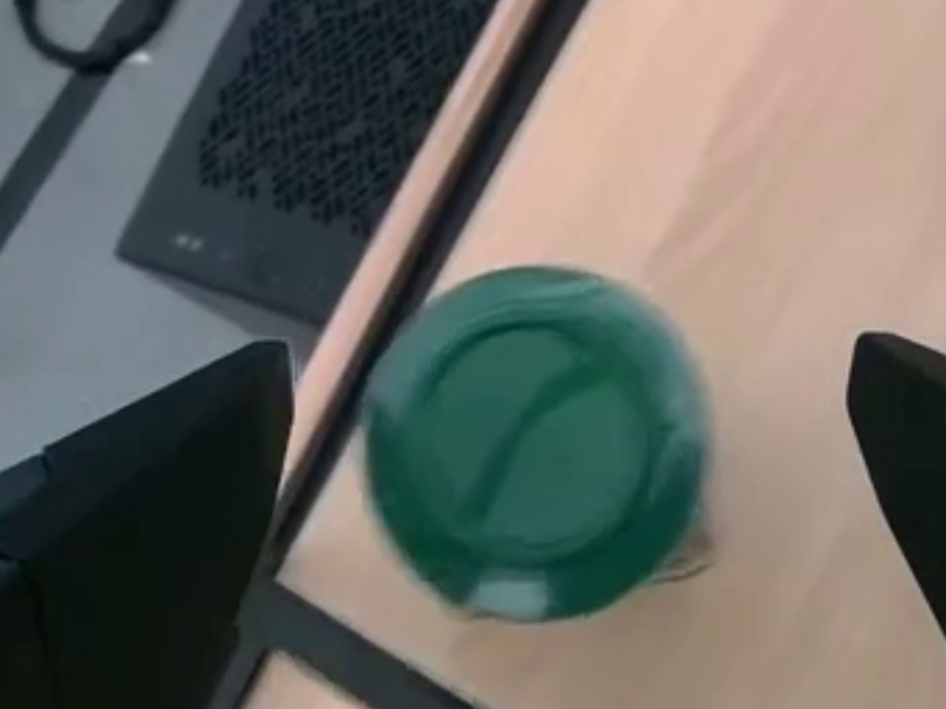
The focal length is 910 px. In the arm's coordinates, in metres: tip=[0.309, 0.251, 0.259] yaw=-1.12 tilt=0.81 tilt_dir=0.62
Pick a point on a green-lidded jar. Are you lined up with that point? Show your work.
Green-lidded jar: pixel (538, 443)
Going straight down, the gripper lands at: (587, 384)
Gap right in the picture ≈ -0.005 m
Gap up in the picture ≈ -0.006 m
Picture right, in the arm's axes = (cos(yaw), sin(yaw)) = (cos(-1.12), sin(-1.12)) = (0.436, -0.900)
Picture up, in the arm's axes = (-sin(yaw), cos(yaw)) = (0.900, 0.436)
Move = gap right × picture right + gap up × picture up = -0.005 × (0.436, -0.900) + (-0.006) × (0.900, 0.436) = (-0.008, 0.002) m
Target = tip + move = (0.309, 0.251) + (-0.008, 0.002) = (0.301, 0.253) m
Distance to move = √((-0.008)² + 0.002²) = 0.008 m
Lined up (within 0.02 m)? 0.008 < 0.02, so yes
